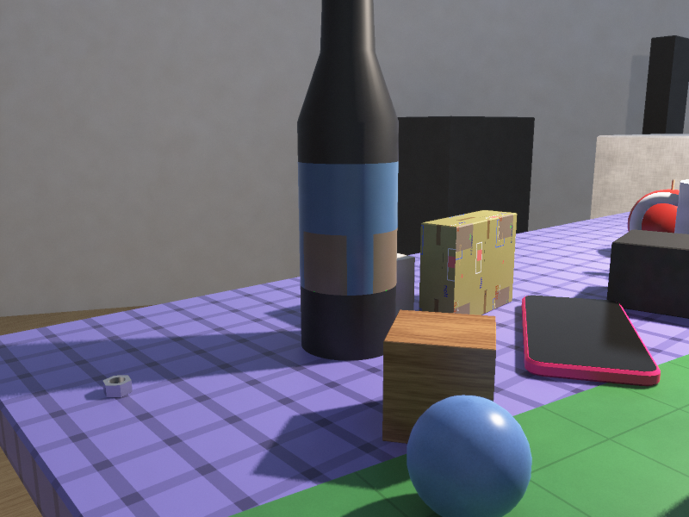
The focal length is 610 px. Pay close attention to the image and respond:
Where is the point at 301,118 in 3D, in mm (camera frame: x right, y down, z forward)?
(-24, -80, 348)

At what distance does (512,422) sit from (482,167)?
2.703 meters

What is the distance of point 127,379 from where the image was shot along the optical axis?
12.53 inches

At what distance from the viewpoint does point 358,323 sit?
35.7cm

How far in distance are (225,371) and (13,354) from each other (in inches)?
5.42

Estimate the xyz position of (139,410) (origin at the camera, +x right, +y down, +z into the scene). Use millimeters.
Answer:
(-100, 74, 298)

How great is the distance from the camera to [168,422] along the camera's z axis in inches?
11.26

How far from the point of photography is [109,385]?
1.020ft

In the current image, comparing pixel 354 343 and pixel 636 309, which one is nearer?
pixel 354 343

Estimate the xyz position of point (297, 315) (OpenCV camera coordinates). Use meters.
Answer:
(-0.034, 0.042, 0.447)

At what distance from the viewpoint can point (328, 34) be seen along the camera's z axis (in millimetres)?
340

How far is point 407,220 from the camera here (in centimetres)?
288.3

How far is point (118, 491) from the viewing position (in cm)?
23.2

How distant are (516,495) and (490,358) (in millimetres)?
63

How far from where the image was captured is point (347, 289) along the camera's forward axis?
352 millimetres

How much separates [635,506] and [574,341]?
15.4 cm

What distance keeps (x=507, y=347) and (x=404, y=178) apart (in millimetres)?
2524

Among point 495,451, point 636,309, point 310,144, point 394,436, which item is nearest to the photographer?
point 495,451

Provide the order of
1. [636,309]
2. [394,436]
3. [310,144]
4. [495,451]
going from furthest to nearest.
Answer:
1. [636,309]
2. [310,144]
3. [394,436]
4. [495,451]

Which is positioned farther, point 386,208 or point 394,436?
point 386,208

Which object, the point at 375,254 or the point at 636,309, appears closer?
the point at 375,254

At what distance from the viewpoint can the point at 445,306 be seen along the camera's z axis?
0.418m

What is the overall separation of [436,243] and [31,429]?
0.262 meters
